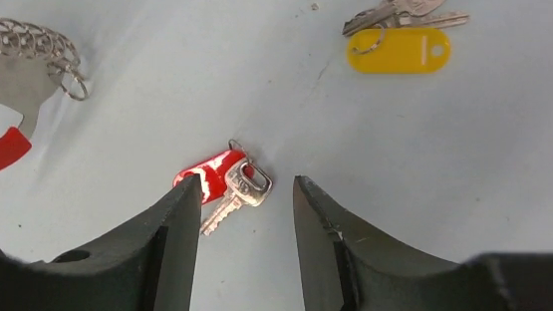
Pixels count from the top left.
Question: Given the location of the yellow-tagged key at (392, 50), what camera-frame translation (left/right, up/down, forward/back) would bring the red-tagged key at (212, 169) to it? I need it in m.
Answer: right: 0.087 / up: 0.058 / back: 0.025

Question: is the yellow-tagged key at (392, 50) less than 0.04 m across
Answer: yes

